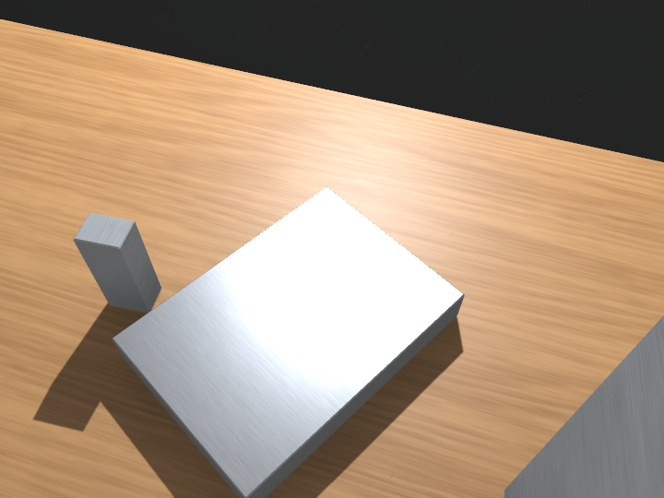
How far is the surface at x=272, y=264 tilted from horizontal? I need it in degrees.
Approximately 0 deg
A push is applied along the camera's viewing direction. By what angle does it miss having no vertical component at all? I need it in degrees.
Approximately 54 deg
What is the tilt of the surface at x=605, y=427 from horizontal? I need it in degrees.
Approximately 90 deg
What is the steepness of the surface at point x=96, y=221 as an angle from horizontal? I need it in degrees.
Approximately 0 deg
